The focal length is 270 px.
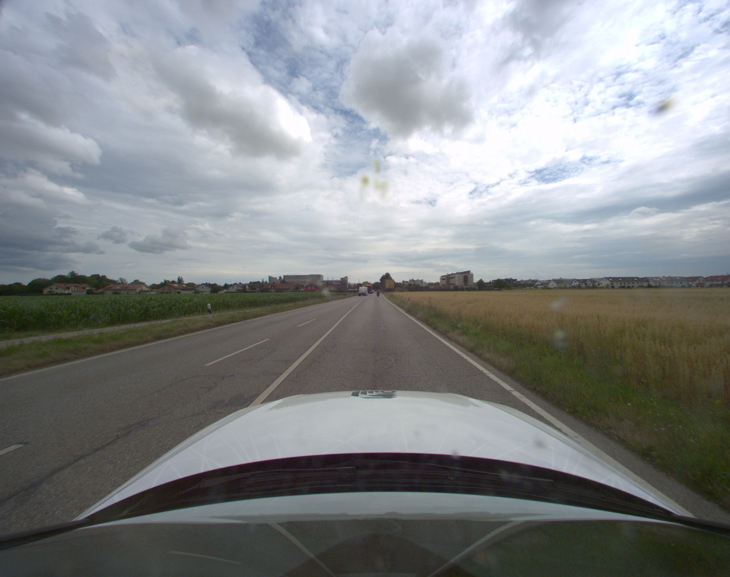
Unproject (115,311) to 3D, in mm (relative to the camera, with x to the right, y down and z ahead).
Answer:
(-15080, 1459, 16186)

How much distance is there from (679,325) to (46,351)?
45.3 ft

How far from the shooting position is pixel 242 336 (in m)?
9.62

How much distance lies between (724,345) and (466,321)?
7261 millimetres

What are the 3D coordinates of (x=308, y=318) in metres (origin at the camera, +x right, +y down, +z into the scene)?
(-3.36, 1.73, 14.95)

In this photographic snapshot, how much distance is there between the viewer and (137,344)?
8593 millimetres

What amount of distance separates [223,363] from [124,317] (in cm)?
1517

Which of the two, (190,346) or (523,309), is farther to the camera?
(523,309)

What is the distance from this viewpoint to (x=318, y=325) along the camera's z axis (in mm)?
11953

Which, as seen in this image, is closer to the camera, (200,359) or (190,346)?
(200,359)

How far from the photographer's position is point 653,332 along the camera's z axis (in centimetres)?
453

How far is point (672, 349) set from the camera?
377cm

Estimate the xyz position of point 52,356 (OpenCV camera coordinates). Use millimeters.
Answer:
(-7657, 1652, 6583)

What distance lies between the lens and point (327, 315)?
53.7 feet

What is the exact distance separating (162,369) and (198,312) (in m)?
18.4

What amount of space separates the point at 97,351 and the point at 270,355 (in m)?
5.22

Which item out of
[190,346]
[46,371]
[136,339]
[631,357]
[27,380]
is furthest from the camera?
[136,339]

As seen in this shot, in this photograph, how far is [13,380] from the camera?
206 inches

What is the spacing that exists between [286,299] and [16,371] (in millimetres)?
35322

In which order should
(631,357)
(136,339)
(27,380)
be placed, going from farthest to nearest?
1. (136,339)
2. (27,380)
3. (631,357)

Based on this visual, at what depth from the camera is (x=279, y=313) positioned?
1937cm

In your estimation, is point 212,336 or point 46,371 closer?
point 46,371

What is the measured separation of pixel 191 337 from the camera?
995 centimetres
